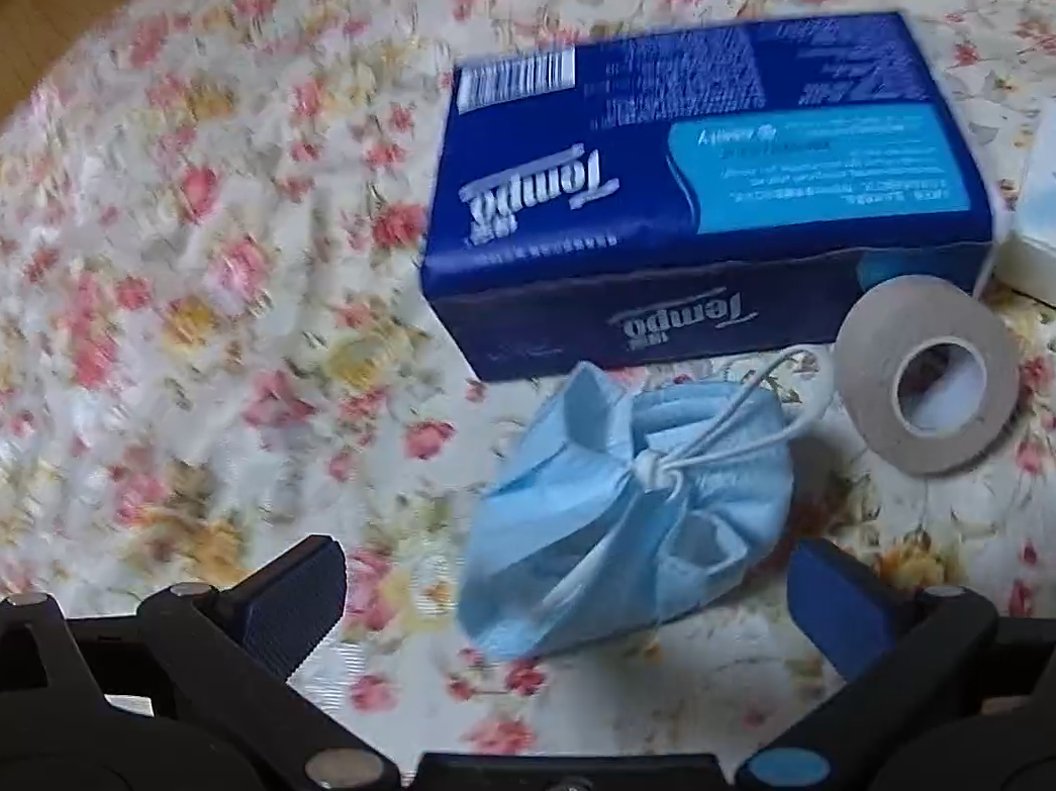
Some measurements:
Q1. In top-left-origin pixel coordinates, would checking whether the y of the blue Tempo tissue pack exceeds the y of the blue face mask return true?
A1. No.

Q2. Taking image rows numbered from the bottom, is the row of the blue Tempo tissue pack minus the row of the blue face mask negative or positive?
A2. Positive.

